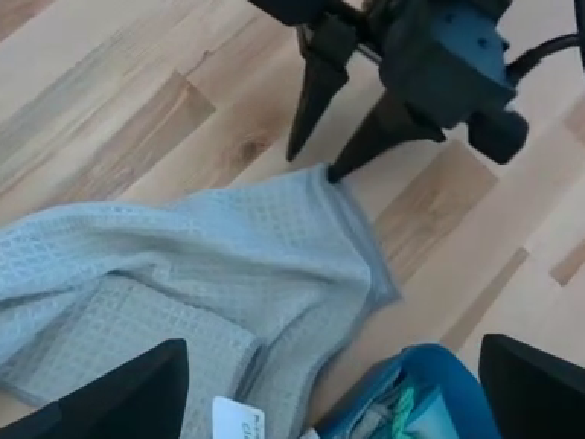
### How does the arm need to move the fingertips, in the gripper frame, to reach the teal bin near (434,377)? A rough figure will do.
Right: 8 cm, down: 10 cm, forward: 15 cm.

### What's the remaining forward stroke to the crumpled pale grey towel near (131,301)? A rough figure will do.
Approximately 18 cm.

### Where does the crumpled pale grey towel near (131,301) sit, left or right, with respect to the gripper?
Left.

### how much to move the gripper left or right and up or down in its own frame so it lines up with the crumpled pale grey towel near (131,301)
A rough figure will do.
Left: 10 cm, down: 6 cm.

